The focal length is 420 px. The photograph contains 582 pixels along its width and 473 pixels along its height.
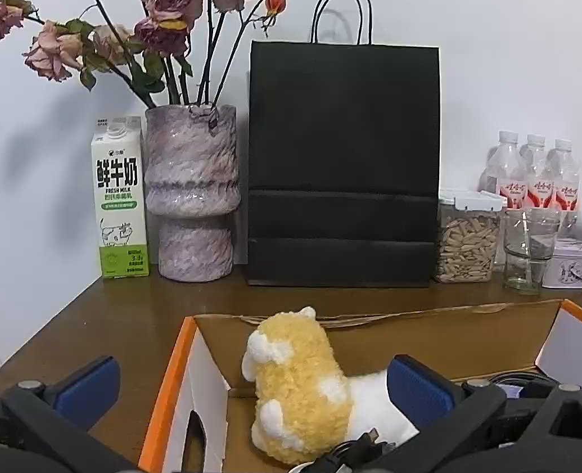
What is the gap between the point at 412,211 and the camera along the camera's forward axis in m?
0.548

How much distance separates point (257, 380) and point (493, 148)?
0.585 meters

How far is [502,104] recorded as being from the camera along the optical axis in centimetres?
62.5

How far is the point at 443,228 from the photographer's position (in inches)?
22.18

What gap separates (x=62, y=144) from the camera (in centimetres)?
63.4

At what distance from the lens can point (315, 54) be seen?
51.5cm

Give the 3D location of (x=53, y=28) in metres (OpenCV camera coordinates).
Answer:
(-0.269, -0.248, 0.388)

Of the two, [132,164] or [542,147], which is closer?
[132,164]

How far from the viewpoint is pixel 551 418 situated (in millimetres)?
73

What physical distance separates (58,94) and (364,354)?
640 mm

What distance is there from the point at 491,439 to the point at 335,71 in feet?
1.665

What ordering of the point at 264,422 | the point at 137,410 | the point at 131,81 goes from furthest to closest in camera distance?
the point at 131,81 → the point at 137,410 → the point at 264,422

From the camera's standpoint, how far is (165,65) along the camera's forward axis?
1.594 ft

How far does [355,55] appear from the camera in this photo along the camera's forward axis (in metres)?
0.512

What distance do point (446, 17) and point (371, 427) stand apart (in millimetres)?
633

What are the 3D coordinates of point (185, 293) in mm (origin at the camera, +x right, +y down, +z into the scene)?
(-138, 75, 536)

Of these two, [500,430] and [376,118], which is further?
[376,118]

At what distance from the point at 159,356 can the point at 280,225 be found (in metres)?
0.246

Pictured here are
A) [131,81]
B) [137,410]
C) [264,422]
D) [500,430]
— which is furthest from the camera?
[131,81]

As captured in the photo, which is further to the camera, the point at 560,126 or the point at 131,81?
the point at 560,126

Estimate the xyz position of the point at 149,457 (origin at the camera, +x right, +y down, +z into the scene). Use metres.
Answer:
(-0.057, 0.092, 0.150)

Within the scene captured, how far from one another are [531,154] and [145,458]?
2.330 feet

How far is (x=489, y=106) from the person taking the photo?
627 millimetres
